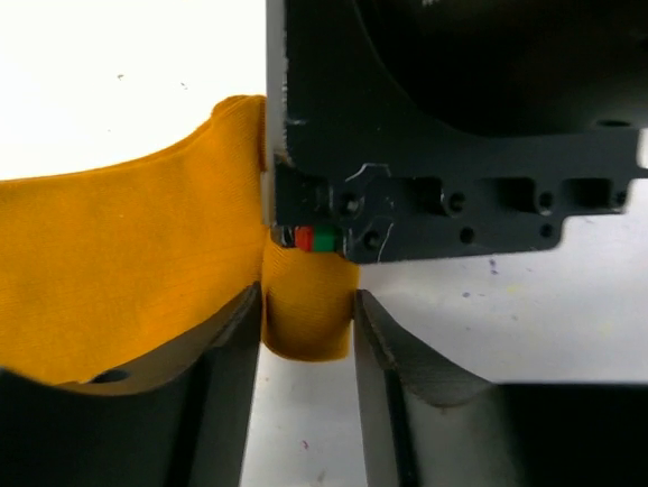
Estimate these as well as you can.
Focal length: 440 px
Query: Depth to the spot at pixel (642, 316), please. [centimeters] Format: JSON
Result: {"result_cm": 18}
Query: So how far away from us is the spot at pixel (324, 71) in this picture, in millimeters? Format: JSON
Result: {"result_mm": 62}
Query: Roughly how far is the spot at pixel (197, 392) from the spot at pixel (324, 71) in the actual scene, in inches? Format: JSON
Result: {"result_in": 2}
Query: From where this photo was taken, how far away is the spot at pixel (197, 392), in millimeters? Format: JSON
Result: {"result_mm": 76}
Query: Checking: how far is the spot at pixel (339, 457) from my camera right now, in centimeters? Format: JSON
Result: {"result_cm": 17}
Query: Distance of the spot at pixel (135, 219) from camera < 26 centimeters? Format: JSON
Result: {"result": true}
